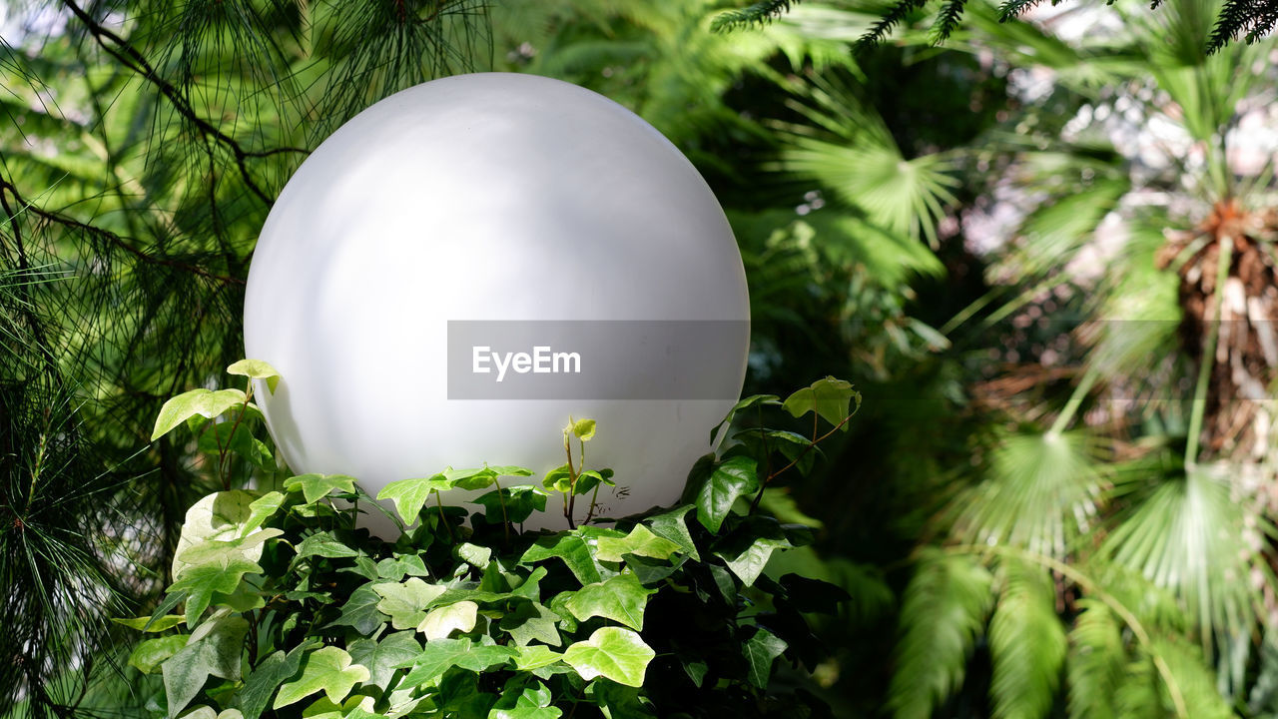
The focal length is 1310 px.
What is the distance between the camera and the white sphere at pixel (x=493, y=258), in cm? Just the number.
91.1

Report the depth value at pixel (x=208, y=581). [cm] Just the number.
89.2

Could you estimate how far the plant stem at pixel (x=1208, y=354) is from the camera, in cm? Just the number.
234.8

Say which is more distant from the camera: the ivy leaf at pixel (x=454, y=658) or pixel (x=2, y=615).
pixel (x=2, y=615)

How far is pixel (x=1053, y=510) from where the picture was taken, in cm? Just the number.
236.2

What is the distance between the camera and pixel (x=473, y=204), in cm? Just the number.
92.4

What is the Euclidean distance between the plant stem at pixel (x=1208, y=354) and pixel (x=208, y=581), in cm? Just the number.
196.9

